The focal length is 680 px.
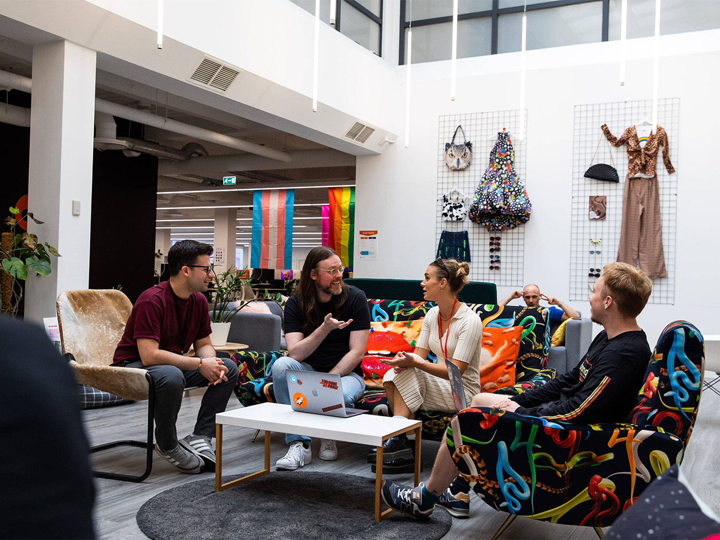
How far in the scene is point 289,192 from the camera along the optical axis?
11075 mm

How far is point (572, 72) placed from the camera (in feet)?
25.5

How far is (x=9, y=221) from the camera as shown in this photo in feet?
16.0

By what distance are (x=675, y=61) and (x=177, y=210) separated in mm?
15340

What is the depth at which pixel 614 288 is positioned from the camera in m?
2.46

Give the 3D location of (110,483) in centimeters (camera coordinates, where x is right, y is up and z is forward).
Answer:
(-115, -99, 312)

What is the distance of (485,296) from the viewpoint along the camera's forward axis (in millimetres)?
5562

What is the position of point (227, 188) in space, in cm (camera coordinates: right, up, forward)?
(-281, 173, 1438)

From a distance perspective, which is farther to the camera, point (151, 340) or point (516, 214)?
point (516, 214)

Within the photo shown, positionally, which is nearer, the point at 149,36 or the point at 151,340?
the point at 151,340

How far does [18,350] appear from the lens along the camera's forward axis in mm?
562

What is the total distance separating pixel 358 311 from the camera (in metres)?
3.84

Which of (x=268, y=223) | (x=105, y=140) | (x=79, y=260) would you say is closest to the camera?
(x=79, y=260)

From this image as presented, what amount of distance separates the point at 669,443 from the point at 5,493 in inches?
82.3

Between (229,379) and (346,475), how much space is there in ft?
2.52

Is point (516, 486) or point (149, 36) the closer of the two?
point (516, 486)

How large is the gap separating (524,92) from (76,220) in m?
4.90

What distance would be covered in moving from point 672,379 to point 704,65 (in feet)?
20.1

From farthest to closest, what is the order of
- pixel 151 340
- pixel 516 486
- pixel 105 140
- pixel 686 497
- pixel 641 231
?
pixel 105 140 > pixel 641 231 > pixel 151 340 > pixel 516 486 > pixel 686 497

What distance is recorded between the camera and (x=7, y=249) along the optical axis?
194 inches

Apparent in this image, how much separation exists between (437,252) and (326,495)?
5616 mm

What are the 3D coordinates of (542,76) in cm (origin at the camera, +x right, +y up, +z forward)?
(212, 226, 791)

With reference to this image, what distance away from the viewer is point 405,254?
8.62 meters
